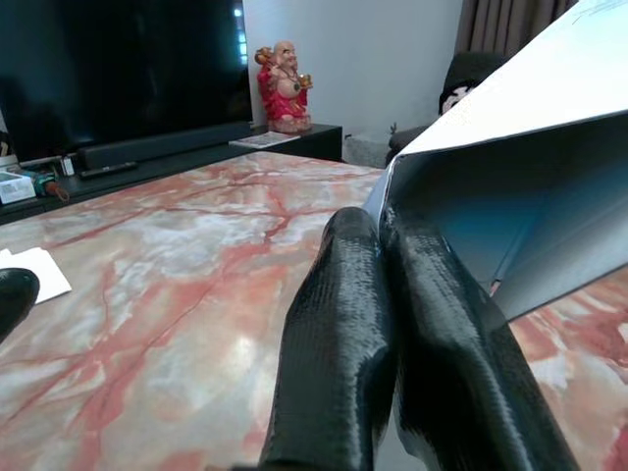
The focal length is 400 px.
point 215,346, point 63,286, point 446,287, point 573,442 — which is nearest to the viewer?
point 446,287

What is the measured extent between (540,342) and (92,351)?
35.3cm

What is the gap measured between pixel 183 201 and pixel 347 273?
619 millimetres

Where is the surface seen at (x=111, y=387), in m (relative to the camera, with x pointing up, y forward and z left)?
(-0.112, 0.285, 0.143)

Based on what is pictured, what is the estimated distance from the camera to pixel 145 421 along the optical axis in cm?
25.6

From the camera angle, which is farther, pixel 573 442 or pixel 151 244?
pixel 151 244

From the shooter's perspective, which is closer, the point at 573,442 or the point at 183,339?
the point at 573,442

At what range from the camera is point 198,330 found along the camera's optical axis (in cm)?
33.8

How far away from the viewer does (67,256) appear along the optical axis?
0.475 m

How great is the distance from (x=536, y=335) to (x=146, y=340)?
12.44 inches

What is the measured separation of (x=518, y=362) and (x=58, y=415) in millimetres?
303

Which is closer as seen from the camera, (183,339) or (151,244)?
(183,339)

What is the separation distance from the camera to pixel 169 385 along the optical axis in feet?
0.928

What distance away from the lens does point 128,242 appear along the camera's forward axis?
503 mm

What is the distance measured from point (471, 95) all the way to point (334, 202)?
502 mm

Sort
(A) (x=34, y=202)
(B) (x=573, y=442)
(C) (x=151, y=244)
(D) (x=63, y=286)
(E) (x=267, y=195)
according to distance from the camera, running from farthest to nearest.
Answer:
(A) (x=34, y=202)
(E) (x=267, y=195)
(C) (x=151, y=244)
(D) (x=63, y=286)
(B) (x=573, y=442)

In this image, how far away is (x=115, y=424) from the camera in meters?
0.255

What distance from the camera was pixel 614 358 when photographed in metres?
0.292

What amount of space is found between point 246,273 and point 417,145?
348mm

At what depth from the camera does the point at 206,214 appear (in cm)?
58.6

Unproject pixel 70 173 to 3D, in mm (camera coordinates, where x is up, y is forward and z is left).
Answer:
(189, 1322, 799)

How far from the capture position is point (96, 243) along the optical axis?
50.7 cm

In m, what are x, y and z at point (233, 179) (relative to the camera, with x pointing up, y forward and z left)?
(0.097, 0.758, 0.149)
